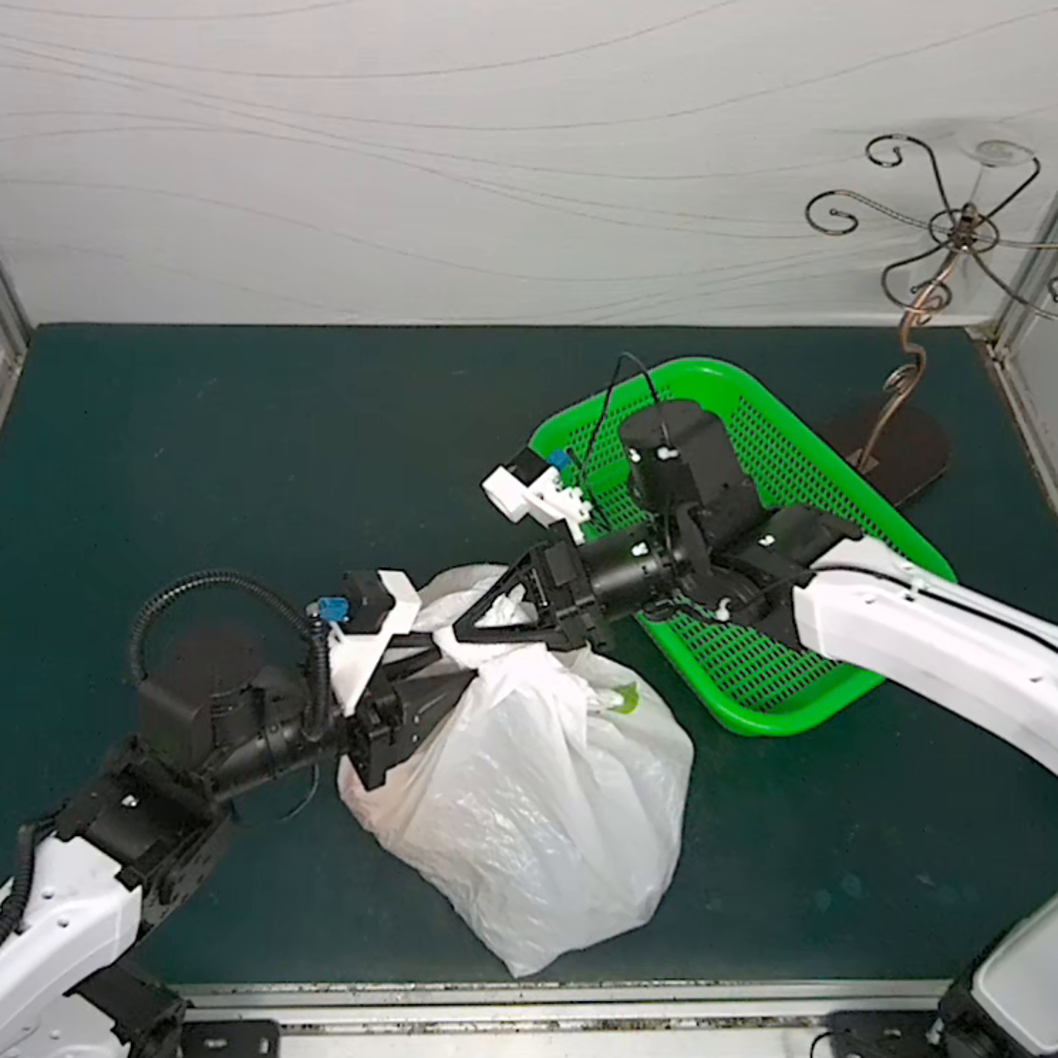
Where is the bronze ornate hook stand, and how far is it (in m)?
(892, 444), 1.072 m
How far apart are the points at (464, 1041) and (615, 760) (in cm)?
25.2
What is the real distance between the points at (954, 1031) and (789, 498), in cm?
49.5
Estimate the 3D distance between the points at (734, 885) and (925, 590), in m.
0.40
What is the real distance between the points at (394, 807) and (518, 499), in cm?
25.1
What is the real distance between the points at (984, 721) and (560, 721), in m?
0.26
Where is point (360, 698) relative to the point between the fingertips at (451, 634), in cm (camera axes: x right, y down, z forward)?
-5.6, 2.8, -6.5
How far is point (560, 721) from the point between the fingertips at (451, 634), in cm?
9.6
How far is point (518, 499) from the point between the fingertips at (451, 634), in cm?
10.7
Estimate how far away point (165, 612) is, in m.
0.55
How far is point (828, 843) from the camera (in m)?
0.86
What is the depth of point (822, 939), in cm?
81.6
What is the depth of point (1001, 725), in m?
0.52
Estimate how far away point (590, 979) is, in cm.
80.9
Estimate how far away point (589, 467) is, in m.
0.77
